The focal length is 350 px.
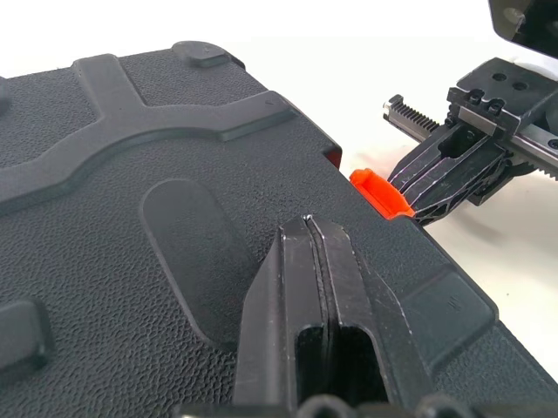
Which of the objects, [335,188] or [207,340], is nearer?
[207,340]

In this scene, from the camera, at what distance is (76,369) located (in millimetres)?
79

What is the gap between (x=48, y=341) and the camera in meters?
0.080

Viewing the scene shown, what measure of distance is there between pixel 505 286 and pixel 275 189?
127mm

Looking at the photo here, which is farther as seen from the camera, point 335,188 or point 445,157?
point 445,157

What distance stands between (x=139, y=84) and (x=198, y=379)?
0.122m

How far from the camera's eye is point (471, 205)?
0.195 metres

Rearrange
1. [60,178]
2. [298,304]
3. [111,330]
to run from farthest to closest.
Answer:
[60,178]
[111,330]
[298,304]

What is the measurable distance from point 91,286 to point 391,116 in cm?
17.8

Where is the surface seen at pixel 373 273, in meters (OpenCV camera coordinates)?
(0.020, 0.013, 0.070)

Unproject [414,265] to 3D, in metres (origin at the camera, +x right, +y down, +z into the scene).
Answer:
(0.043, 0.018, 0.108)

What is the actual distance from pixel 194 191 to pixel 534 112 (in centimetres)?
14.2

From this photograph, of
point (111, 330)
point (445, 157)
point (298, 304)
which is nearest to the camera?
point (298, 304)

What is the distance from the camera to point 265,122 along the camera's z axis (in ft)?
0.447

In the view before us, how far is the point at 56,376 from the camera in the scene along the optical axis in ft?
0.255

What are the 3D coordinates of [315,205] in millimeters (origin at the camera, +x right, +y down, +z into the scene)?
(13, -1, 117)

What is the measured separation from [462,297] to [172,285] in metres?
0.084

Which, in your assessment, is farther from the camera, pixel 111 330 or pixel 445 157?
pixel 445 157

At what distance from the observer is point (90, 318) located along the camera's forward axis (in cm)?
8.6

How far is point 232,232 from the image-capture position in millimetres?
106

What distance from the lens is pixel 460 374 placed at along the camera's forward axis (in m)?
0.092

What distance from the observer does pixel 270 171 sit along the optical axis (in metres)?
0.124

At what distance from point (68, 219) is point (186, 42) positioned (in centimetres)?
10.9
